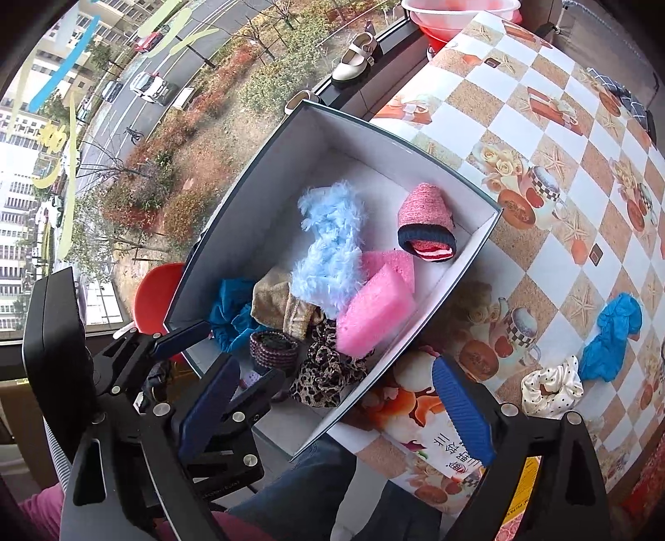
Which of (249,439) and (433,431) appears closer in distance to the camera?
(249,439)

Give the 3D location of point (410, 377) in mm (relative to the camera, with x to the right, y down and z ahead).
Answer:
(64, 79, 203)

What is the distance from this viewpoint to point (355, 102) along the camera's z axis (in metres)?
0.750

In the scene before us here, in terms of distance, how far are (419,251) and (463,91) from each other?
244 mm

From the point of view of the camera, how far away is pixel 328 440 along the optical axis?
0.482m

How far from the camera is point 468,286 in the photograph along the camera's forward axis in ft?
0.815

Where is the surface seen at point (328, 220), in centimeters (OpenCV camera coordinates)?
(-0.6, -6.3, 24.7)

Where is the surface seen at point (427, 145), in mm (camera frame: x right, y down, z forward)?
(110, -165, 259)

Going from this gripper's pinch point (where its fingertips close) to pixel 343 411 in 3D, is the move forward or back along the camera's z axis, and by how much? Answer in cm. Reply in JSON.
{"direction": "forward", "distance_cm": 5.4}

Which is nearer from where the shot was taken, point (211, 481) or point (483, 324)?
point (211, 481)

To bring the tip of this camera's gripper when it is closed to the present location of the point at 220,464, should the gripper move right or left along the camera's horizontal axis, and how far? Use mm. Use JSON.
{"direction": "left", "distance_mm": 57}

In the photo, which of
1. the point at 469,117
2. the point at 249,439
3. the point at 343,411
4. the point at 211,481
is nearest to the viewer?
the point at 211,481

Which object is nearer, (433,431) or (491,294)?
(433,431)

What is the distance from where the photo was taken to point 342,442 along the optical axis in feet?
0.940

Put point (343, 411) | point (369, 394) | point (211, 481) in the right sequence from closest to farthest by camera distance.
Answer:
point (211, 481)
point (343, 411)
point (369, 394)

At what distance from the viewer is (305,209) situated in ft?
0.823

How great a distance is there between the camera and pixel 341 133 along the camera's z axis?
231mm

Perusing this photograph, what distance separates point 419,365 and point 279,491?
0.303 metres

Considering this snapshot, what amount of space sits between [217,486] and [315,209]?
24.2cm

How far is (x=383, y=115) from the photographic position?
27.5cm

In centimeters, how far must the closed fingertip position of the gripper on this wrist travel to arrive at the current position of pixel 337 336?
8.6

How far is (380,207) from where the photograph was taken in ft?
0.896

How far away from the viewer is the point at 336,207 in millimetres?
249

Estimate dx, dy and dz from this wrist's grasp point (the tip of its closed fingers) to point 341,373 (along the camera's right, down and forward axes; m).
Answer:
(0.005, 0.046, 0.100)

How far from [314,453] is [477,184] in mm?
534

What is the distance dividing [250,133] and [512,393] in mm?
1867

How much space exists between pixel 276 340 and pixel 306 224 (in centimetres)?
12.2
